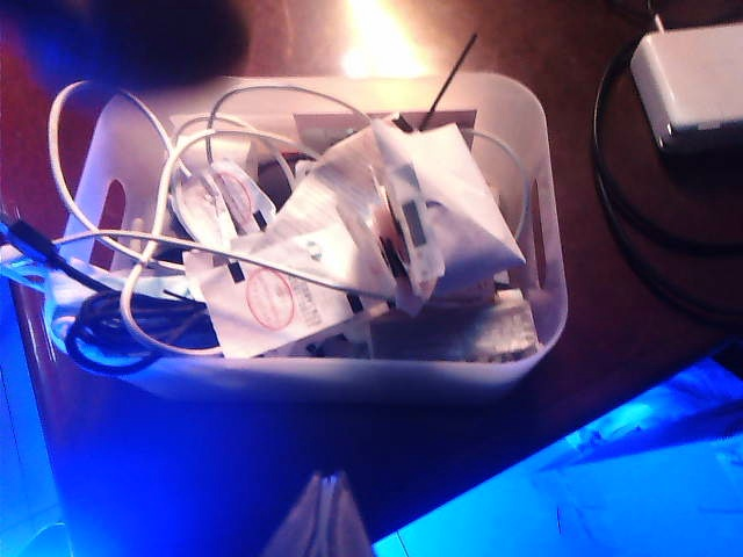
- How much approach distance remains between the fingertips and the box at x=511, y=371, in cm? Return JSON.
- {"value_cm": 10.6}
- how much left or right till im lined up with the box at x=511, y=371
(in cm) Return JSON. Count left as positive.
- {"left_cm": -6.2}
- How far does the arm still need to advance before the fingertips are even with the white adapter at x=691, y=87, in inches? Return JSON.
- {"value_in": 11.1}
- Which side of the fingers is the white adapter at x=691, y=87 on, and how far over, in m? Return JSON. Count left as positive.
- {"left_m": -0.196}
